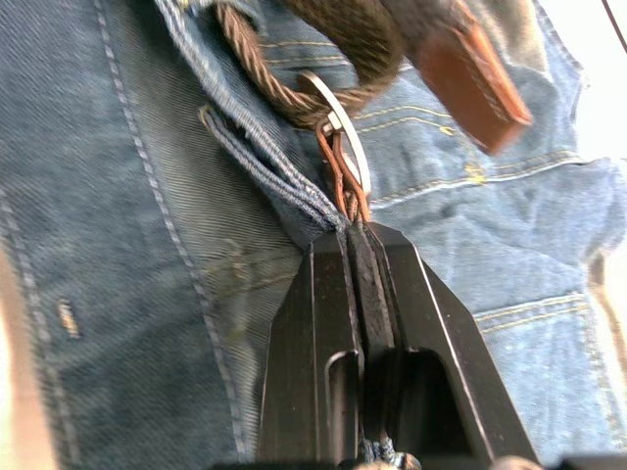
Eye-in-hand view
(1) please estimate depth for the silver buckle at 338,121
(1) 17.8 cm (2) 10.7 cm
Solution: 2
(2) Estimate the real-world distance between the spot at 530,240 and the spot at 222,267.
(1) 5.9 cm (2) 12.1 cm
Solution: 2
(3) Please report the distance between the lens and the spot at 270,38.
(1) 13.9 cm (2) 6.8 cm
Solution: 1
